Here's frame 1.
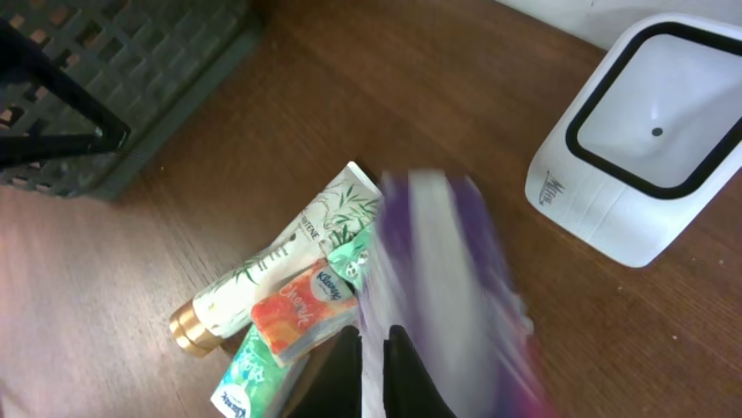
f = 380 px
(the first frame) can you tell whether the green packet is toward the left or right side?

left

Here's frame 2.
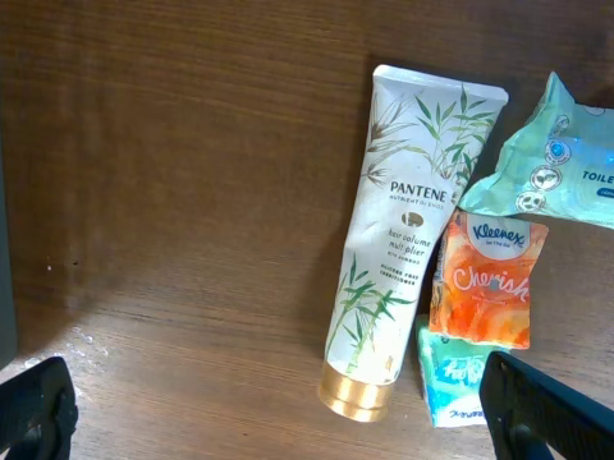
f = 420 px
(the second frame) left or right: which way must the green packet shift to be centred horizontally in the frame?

left

